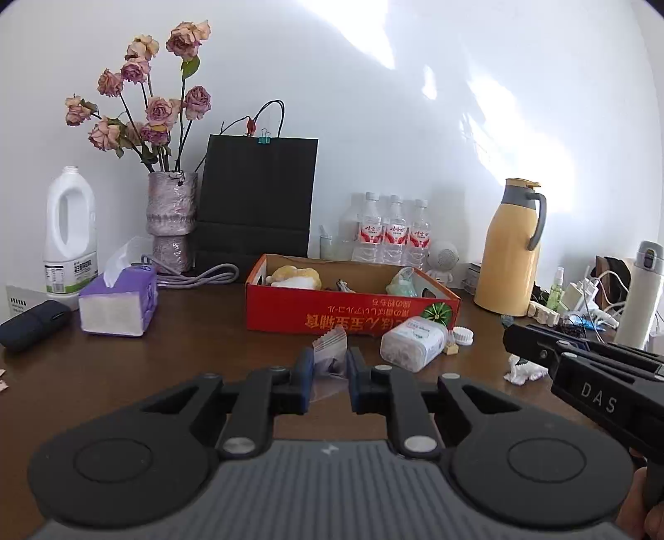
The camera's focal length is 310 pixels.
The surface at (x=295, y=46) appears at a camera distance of 63.6 cm.
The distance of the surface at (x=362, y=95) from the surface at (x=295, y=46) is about 22.7 cm.
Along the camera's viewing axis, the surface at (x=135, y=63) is 39.5 cm out.
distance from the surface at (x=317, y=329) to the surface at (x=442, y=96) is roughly 69.2 cm
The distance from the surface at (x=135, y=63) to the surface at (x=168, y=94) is 26.0 cm.
